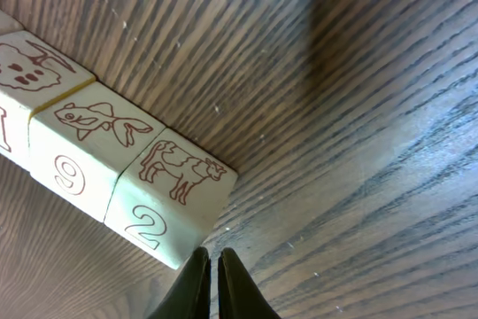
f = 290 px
What is the distance between the camera and the small pale block at (92, 132)?
[a] 13.6 centimetres
[b] 5.8 centimetres
[c] 8.9 centimetres
[d] 3.8 centimetres
[c]
open gripper how much for the small pale block at (92, 132)?
[a] 3.1 centimetres
[b] 12.4 centimetres
[c] 6.2 centimetres
[d] 1.5 centimetres
[a]
Grasp planning: width of the whitish block at (174, 184)?
3.1 centimetres
How far does the lettered block at (7, 75) sit from the small pale block at (92, 132)?
[a] 1.8 centimetres
[b] 3.1 centimetres
[c] 1.1 centimetres
[d] 0.7 centimetres
[b]
